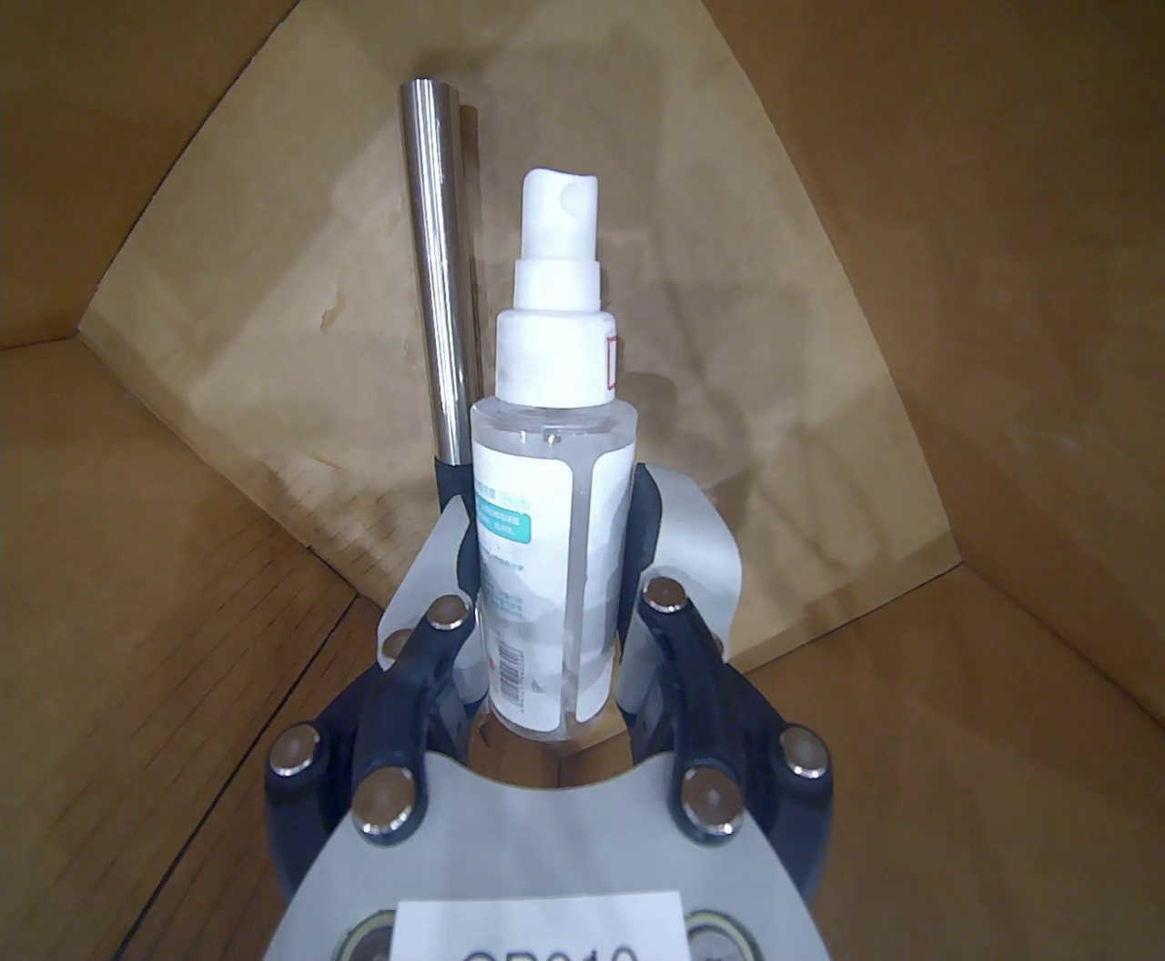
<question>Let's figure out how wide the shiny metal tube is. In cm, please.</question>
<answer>1.8 cm</answer>
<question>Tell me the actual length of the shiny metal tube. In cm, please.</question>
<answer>11.1 cm</answer>
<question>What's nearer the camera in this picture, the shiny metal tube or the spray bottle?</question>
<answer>the spray bottle</answer>
